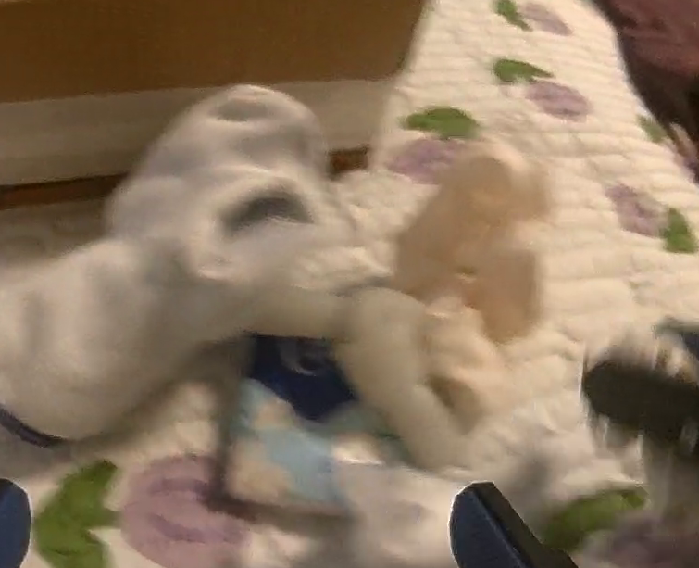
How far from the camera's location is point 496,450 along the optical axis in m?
0.189

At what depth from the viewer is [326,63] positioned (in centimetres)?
20.3

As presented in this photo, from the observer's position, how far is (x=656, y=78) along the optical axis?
14.79 inches

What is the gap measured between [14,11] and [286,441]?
162 mm

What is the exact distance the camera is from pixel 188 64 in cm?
18.3

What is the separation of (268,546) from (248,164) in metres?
0.116

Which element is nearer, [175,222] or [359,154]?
[175,222]

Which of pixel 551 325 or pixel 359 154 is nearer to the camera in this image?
pixel 551 325

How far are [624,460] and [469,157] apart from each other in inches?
4.83

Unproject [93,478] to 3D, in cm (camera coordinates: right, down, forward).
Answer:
(-8.2, 6.3, 16.5)

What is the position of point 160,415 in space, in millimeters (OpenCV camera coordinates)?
(-64, 45, 184)

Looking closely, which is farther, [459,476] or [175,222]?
[459,476]

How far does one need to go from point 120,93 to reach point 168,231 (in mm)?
72

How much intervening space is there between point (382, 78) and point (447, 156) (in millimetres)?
69

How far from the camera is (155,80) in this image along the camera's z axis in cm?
18.3

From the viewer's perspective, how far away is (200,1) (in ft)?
0.535

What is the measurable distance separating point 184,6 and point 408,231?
0.107 m

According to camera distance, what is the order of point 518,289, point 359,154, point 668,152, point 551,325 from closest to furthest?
point 518,289, point 551,325, point 359,154, point 668,152

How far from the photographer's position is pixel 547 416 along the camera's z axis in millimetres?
197

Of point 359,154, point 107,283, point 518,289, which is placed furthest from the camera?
point 359,154

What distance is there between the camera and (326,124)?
0.762ft

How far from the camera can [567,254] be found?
0.822ft

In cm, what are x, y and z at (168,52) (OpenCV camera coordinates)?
(-5.8, -8.0, 17.6)
